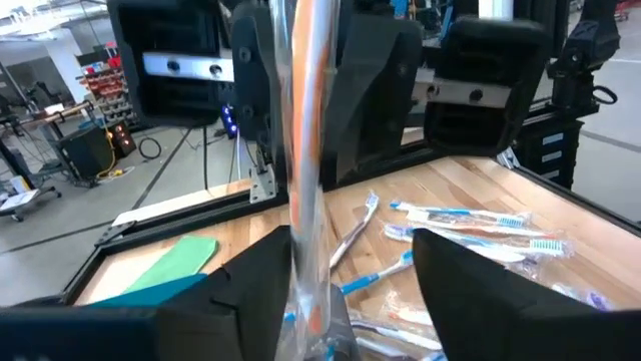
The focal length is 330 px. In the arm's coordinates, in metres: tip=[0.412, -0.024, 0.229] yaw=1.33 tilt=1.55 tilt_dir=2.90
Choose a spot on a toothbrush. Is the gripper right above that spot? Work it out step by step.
Toothbrush: pixel (304, 150)
Going straight down, the gripper lands at: (353, 240)
Error right in the picture ≈ -0.006 m
Error up in the picture ≈ -0.016 m (as if seen from straight overhead; perspective puts the point's pixel above the landing spot)
Picture right, in the arm's axes = (cos(yaw), sin(yaw)) = (cos(1.33), sin(1.33)) = (0.238, 0.971)
Picture up, in the arm's axes = (-sin(yaw), cos(yaw)) = (-0.971, 0.238)
Move = error right · picture right + error up · picture up = -0.006 · (0.238, 0.971) + (-0.016) · (-0.971, 0.238) = (0.014, -0.010) m
Target = tip + move = (0.412, -0.024) + (0.014, -0.010) = (0.426, -0.034) m
Distance to move = √(0.014² + (-0.010)²) = 0.017 m
Lined up (within 0.02 m)? 0.017 < 0.02, so yes
